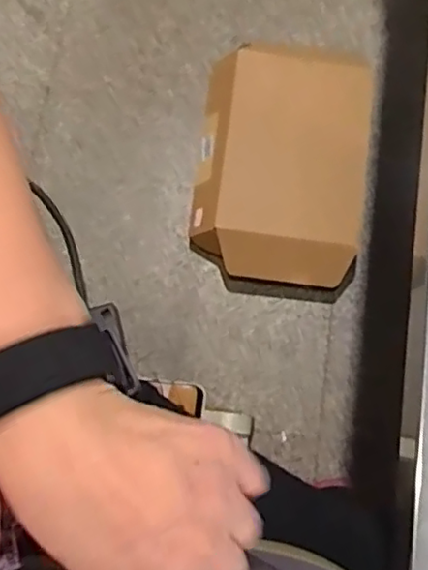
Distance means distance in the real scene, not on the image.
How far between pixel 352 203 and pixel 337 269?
0.16 meters

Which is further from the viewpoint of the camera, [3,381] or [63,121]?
[63,121]

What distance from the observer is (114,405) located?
250 millimetres

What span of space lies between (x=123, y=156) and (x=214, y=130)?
0.20m

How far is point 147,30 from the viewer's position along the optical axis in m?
1.32

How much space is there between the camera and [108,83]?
1.29m

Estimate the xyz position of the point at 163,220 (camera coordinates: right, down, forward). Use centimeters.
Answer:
(-9.7, -12.5, 122.0)

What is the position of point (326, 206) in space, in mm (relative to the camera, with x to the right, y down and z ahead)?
(214, -149, 1192)

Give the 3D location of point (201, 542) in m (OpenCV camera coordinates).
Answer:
(-0.004, 0.096, 0.235)

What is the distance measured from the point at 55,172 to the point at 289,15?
61.8cm

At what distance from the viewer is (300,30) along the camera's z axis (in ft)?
4.47

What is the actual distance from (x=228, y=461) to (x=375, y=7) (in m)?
1.31

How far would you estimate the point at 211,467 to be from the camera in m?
0.24

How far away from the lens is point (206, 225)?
3.707ft

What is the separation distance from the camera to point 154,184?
1251 mm

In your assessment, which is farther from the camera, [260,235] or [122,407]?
[260,235]

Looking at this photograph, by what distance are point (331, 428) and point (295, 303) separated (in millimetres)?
237

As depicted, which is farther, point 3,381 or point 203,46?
point 203,46

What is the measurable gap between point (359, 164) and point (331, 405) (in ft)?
1.51

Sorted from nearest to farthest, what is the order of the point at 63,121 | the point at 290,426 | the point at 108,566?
the point at 108,566 → the point at 290,426 → the point at 63,121

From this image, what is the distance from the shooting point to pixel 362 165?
1.20 m

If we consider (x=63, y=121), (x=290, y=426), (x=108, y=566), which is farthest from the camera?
(x=63, y=121)

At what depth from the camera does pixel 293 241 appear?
1114 mm
